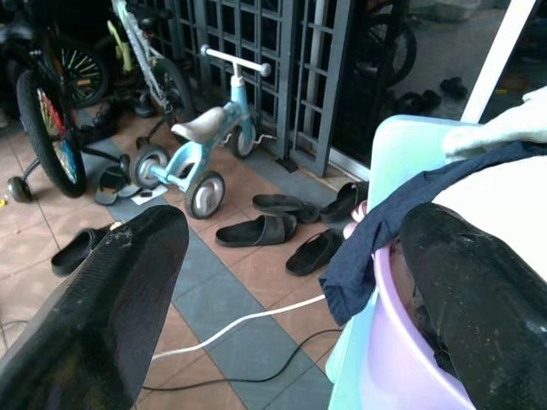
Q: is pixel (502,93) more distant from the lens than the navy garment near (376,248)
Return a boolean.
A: true
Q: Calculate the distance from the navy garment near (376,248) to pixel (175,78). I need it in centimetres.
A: approximately 121.8 centimetres
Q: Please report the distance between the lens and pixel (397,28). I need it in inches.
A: approximately 41.2 inches
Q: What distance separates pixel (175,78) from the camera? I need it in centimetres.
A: approximately 132.0 centimetres
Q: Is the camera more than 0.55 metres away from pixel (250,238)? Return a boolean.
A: true
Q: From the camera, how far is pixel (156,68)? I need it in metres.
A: approximately 1.454 metres
